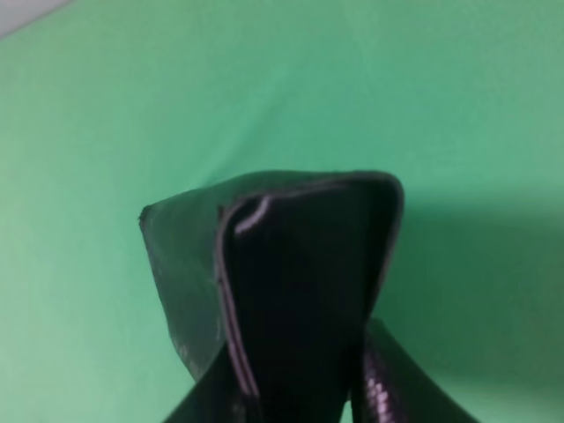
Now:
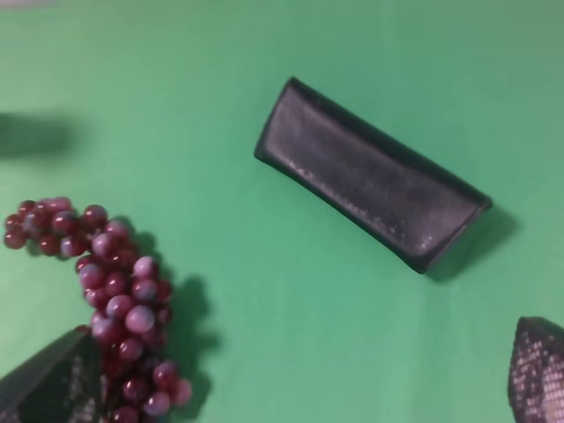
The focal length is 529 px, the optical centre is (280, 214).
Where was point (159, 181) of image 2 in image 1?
[39, 367]
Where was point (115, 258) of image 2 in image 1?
out of view
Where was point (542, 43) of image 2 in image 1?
out of view
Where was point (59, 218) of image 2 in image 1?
out of view
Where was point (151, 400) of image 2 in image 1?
out of view
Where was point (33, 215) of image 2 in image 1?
out of view
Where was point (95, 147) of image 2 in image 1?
out of view
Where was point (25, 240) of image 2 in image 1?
out of view
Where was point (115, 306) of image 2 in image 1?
out of view
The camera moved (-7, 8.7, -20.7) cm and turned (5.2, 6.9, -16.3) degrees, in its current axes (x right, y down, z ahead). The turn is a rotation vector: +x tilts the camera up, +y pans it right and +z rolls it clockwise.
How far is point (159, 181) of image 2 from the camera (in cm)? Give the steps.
In image 1: (39, 367)
Lens distortion: small
With the camera's turn undone = (39, 367) rotated by (-5.2, -6.9, 16.3) degrees = (-95, 341)
Shift in x = -95 - 159 = -254 px
Pixels from centre = -95 - 280 = -375 px
Depth = (focal length × move right - pixels from centre × move ahead) / shift = (529 × (-7) - (-375) × (-20.7)) / (-254) = (-3703 - 7762.5) / (-254) = -11465.5 / (-254) = 45.1 cm
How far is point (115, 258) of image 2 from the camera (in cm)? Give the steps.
In image 1: out of view, so can't triangulate
Depth ≈ 39.2 cm
